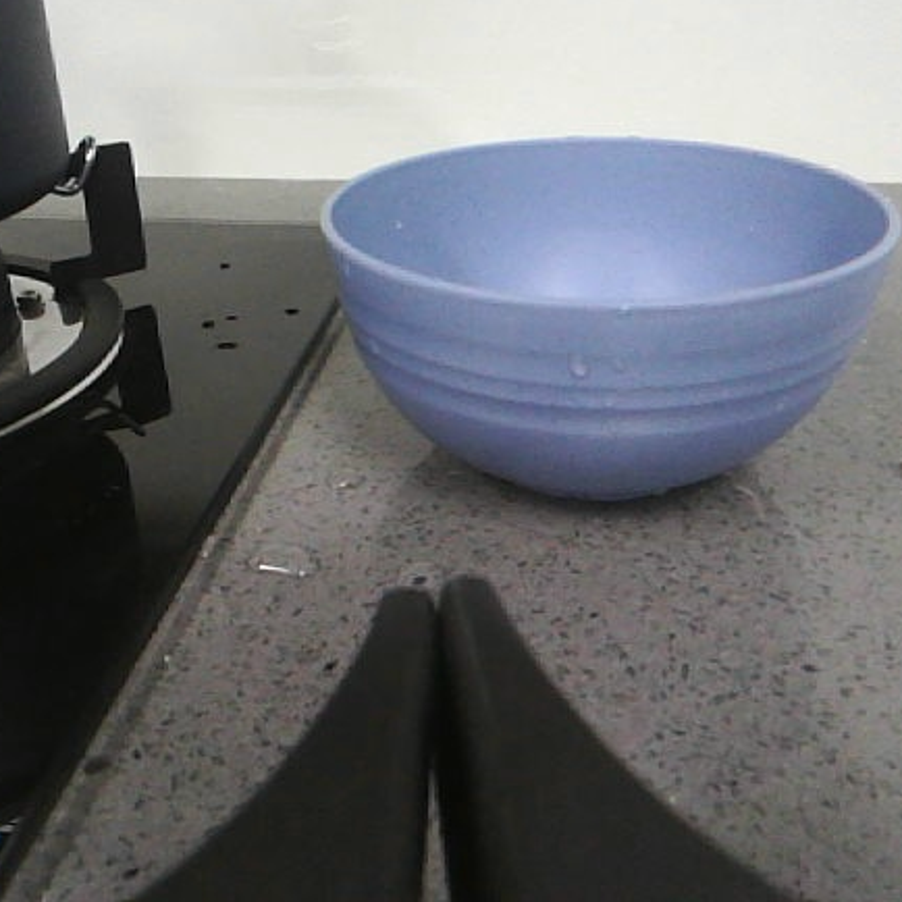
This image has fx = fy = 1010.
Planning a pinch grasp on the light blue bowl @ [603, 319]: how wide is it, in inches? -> about 4.8 inches
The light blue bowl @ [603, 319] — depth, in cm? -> about 20.9 centimeters
